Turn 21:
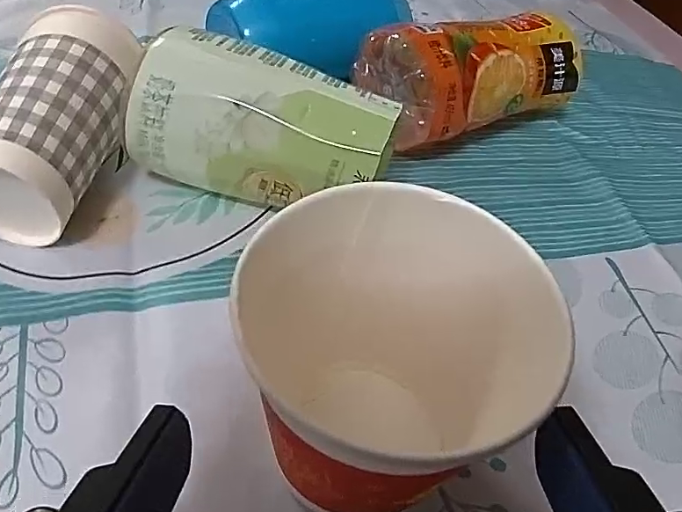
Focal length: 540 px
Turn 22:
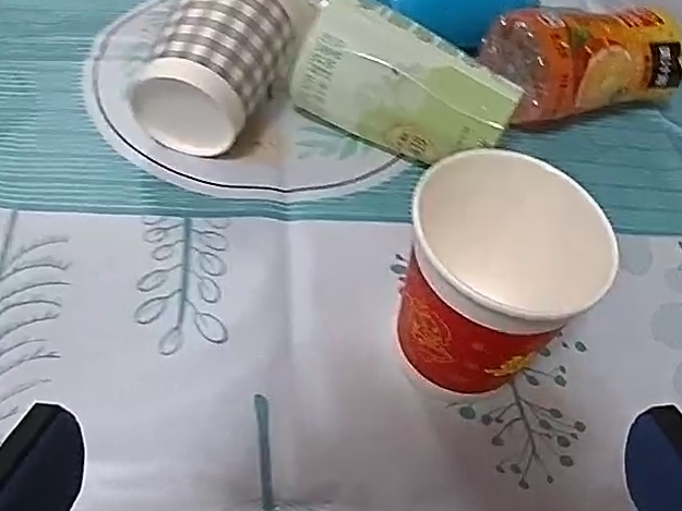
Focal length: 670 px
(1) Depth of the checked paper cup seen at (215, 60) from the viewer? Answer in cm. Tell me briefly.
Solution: Approximately 28.4 centimeters.
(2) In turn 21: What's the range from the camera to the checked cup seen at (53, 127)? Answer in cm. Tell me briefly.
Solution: Close to 17.1 centimeters.
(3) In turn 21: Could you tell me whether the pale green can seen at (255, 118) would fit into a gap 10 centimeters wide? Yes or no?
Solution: yes
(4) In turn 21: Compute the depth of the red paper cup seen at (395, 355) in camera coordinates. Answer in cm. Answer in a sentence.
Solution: The camera is 15.2 centimeters from the red paper cup seen at (395, 355).
